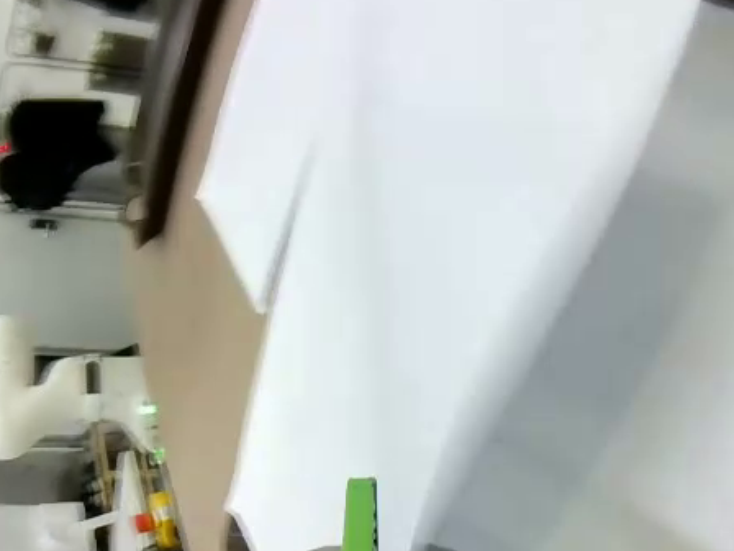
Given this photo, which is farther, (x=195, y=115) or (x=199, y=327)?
(x=195, y=115)

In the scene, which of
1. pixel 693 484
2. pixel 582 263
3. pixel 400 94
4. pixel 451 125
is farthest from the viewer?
pixel 400 94

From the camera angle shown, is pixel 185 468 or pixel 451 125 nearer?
pixel 451 125

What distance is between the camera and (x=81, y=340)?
17.531 feet

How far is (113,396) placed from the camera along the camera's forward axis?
3.055ft

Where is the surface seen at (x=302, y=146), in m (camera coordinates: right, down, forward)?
(-0.039, -0.079, 0.354)

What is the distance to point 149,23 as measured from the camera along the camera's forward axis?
414.9 cm

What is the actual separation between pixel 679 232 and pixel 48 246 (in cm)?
545.5

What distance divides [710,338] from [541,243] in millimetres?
63

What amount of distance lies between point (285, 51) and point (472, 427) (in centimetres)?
31.0

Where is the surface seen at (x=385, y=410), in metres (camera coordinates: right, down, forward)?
(0.007, 0.052, 0.225)

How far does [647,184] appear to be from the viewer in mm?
144

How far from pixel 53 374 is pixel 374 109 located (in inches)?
33.84

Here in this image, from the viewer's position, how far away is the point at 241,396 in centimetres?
40.6

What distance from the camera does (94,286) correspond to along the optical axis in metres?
5.131

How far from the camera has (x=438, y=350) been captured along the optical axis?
0.204m

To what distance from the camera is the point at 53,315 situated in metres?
5.094

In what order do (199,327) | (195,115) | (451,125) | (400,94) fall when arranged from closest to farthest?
(451,125)
(400,94)
(199,327)
(195,115)

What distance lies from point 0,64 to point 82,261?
1.945 metres

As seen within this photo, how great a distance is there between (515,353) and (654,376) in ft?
0.169

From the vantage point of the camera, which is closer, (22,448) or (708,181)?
(708,181)

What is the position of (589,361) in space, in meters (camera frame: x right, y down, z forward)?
(0.062, 0.023, 0.156)

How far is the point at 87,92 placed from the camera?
4227mm
